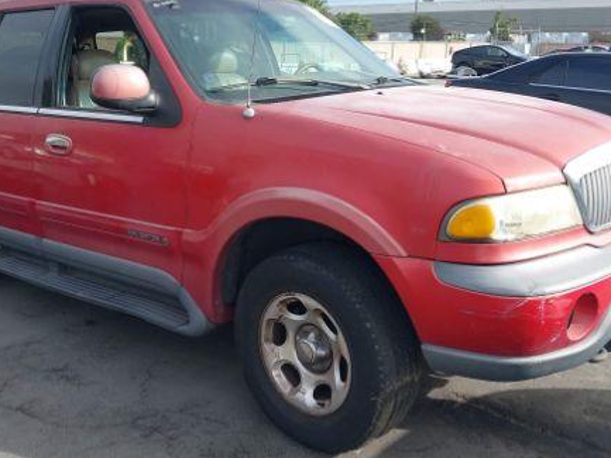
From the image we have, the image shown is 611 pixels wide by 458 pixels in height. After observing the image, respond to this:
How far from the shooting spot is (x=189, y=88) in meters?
3.33

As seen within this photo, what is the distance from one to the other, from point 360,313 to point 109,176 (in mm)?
1579

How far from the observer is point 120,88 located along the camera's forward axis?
3.18 meters

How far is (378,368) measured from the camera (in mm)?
2742

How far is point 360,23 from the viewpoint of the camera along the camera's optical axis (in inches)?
1900

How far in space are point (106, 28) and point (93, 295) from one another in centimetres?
157

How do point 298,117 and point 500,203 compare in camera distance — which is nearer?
point 500,203

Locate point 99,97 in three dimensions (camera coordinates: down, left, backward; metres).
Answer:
(-0.59, 0.93, -3.22)

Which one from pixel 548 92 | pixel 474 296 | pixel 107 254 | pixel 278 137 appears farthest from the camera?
pixel 548 92

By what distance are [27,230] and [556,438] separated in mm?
3061

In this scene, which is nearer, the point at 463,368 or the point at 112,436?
the point at 463,368

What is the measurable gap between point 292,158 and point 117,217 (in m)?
1.17

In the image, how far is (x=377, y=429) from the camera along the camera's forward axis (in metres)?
2.88

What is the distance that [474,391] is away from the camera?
360cm

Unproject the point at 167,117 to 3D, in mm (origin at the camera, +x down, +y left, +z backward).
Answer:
(-522, 647, -3344)

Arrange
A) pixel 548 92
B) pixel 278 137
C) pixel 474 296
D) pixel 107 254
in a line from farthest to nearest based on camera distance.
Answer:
pixel 548 92 > pixel 107 254 > pixel 278 137 > pixel 474 296

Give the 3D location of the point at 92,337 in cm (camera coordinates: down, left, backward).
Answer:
(64, 126, -429)

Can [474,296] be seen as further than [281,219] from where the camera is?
No

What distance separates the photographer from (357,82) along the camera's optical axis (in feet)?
12.6

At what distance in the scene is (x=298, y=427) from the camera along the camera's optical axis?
10.2 feet

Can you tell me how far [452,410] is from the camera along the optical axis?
11.2 feet

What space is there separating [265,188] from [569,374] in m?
1.94

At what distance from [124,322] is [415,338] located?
89.6 inches
